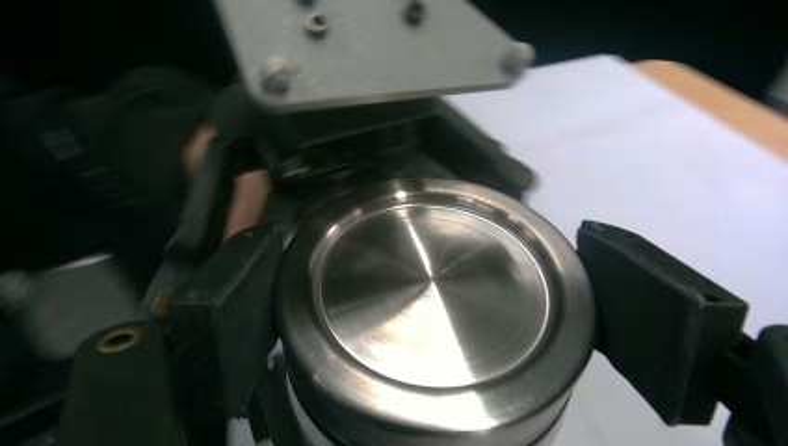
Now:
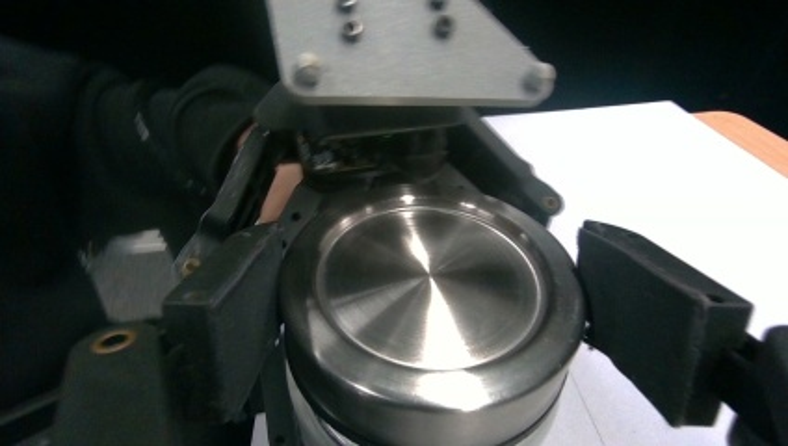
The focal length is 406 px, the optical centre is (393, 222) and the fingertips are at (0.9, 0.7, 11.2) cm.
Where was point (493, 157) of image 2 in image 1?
[467, 142]
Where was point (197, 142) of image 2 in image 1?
[137, 154]
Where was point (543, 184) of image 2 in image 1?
[514, 161]
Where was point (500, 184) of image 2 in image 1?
[476, 168]
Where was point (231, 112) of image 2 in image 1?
[169, 118]
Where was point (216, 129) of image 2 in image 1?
[156, 138]
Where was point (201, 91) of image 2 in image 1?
[132, 99]
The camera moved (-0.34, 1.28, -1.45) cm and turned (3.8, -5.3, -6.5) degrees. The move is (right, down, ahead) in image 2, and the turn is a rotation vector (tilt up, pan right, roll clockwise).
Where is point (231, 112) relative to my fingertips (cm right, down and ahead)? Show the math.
Match in image 1: (169, 118)
Lens distortion: small
With the camera's turn undone = (169, 118) rotated by (-3.8, 5.3, 6.5) degrees = (229, 129)
Disparity in y = 129 − 112 = 17 px
Pixels from centre = 129 − 222 = -93 px
Depth = (focal length × move down − pixels from centre × move ahead) ÷ disparity = (406 × 1.28 − (-93) × (-1.45)) ÷ 17 = (519.68 − 134.85) ÷ 17 = 384.83 ÷ 17 = 22.6 cm
Right of the camera = (x − centre x) × depth ÷ focal length = (231 − 393) × 22.6 ÷ 406 = -9.0 cm
Down from the camera = (y − centre y) × depth ÷ focal length = (112 − 222) × 22.6 ÷ 406 = -6.1 cm
From the fingertips = (right, down, depth) − fingertips = (-9.0, -6.1, 22.6) − (0.9, 0.7, 11.2) = (-9.9, -6.8, 11.4) cm
Between the fingers? no
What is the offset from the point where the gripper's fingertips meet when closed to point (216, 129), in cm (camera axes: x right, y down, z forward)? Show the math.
Match in image 1: (156, 138)
Lens distortion: small
With the camera's turn undone = (156, 138) rotated by (-3.8, 5.3, 6.5) degrees = (215, 146)
Disparity in y = 146 − 129 = 17 px
Pixels from centre = 146 − 222 = -76 px
Depth = (focal length × move down − pixels from centre × move ahead) ÷ disparity = (406 × 1.28 − (-76) × (-1.45)) ÷ 17 = (519.68 − 110.2) ÷ 17 = 409.48 ÷ 17 = 24.1 cm
Right of the camera = (x − centre x) × depth ÷ focal length = (216 − 393) × 24.1 ÷ 406 = -10.5 cm
Down from the camera = (y − centre y) × depth ÷ focal length = (129 − 222) × 24.1 ÷ 406 = -5.5 cm
From the fingertips = (right, down, depth) − fingertips = (-10.5, -5.5, 24.1) − (0.9, 0.7, 11.2) = (-11.4, -6.2, 12.9) cm
Between the fingers? no
